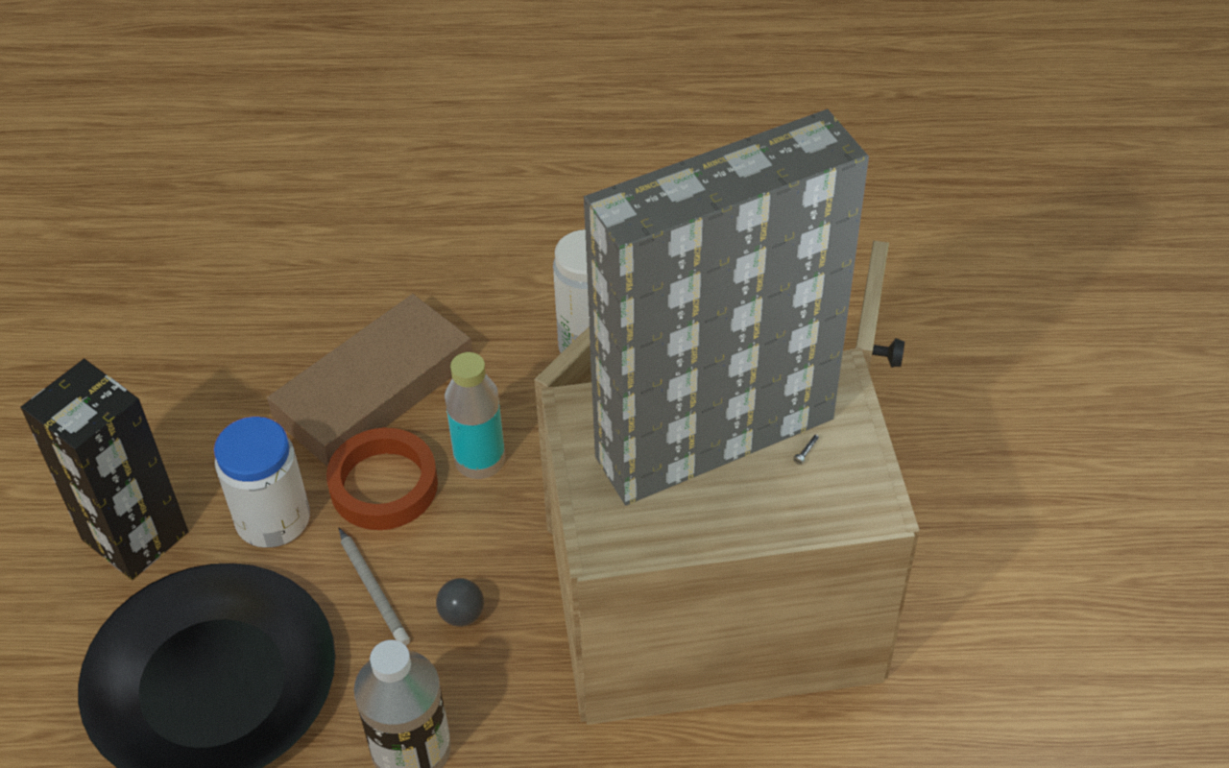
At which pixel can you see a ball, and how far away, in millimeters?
(460,602), 1472 millimeters

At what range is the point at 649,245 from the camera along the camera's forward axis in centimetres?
109.8

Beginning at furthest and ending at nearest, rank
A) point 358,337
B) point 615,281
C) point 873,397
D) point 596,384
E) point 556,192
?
point 556,192, point 358,337, point 873,397, point 596,384, point 615,281

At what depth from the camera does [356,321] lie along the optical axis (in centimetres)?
173.5

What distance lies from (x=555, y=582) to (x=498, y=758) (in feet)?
0.59

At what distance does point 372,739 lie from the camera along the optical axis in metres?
1.36

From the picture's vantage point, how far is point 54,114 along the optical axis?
6.379ft

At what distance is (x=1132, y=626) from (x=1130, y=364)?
0.31 meters

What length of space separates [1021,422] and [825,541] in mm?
430

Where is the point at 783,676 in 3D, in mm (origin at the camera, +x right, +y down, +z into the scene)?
(142, 246, 1424)

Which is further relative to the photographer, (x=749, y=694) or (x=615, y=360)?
(x=749, y=694)

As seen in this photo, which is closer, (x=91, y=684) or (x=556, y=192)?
(x=91, y=684)

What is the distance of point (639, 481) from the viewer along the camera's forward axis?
1.29 meters

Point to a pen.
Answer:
(373, 588)

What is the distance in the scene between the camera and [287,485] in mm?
1504

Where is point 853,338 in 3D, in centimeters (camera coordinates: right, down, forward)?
(24.1, -4.6, 170.8)

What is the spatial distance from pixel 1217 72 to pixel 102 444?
4.315ft

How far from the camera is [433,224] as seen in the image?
1.82 m

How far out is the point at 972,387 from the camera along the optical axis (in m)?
1.67
